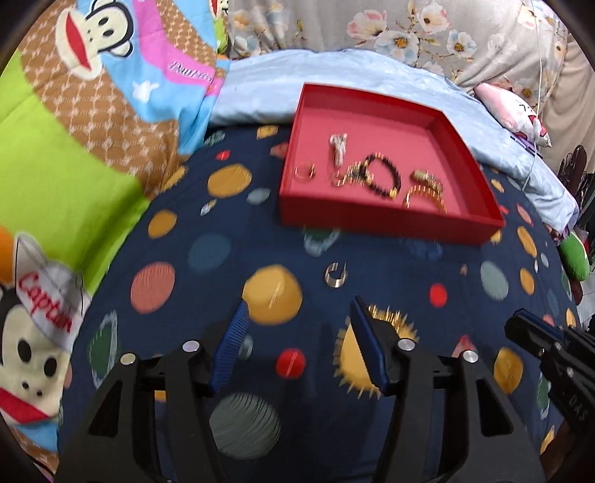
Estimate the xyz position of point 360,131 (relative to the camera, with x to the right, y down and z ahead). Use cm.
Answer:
(9.4, -16.5, 30.5)

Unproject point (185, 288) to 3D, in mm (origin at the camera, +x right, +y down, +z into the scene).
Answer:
(-94, 40, 173)

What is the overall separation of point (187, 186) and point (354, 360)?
0.26 meters

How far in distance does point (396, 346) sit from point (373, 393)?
0.09 meters

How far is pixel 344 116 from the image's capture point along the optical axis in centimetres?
32.5

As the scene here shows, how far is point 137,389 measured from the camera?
0.160ft

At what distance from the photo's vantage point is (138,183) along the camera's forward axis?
224mm

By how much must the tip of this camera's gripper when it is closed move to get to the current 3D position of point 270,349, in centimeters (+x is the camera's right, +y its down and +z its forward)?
(-1.9, 4.1, 1.7)

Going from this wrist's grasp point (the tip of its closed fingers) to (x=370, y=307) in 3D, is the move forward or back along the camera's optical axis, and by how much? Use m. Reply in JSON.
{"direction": "forward", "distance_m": 0.039}

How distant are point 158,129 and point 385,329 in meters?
0.39

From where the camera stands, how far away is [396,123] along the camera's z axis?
327 millimetres

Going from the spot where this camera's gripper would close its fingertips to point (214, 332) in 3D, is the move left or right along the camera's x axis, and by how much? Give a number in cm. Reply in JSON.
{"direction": "left", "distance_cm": 3.5}

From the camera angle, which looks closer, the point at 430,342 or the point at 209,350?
the point at 209,350

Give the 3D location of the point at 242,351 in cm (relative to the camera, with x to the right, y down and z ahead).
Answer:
(-3.9, 7.8, 14.5)

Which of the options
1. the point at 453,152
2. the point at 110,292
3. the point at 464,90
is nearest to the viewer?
the point at 110,292

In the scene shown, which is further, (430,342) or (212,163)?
(212,163)

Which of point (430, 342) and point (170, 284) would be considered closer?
point (430, 342)

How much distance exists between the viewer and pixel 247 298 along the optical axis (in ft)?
0.56

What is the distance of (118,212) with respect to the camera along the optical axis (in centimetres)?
19.7

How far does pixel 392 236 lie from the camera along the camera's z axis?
0.21m

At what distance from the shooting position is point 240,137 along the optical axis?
336mm

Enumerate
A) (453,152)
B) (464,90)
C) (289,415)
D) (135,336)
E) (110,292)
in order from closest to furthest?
(289,415) < (135,336) < (110,292) < (453,152) < (464,90)

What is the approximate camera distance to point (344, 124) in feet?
1.03

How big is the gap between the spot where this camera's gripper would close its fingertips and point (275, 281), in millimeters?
54

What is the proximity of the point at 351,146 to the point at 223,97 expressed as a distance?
28.8 cm

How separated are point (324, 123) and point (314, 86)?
0.216 feet

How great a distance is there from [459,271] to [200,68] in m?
0.61
